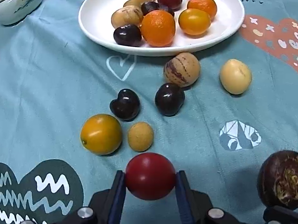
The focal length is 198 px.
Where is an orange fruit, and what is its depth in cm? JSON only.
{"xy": [101, 133], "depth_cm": 16.8}
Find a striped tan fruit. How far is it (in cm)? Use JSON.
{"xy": [182, 69], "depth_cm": 19.1}
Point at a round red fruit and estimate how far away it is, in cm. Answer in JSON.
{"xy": [150, 175], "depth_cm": 11.4}
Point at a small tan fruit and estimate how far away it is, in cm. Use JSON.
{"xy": [140, 135], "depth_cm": 18.0}
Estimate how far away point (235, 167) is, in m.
0.18
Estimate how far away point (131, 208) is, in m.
0.17
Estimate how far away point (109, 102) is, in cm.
21.9
